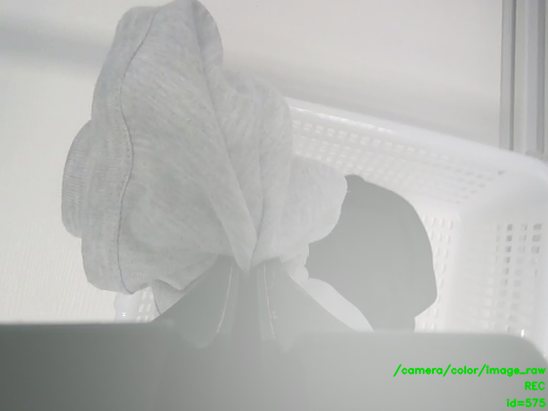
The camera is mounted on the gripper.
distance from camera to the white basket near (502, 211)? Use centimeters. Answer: 40.4
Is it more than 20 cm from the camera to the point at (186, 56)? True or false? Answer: false
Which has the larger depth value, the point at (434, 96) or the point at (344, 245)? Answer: point at (434, 96)
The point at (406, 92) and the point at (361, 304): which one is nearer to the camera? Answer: point at (361, 304)
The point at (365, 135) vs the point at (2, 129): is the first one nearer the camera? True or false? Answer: true
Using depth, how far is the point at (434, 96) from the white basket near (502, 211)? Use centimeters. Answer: 15.8
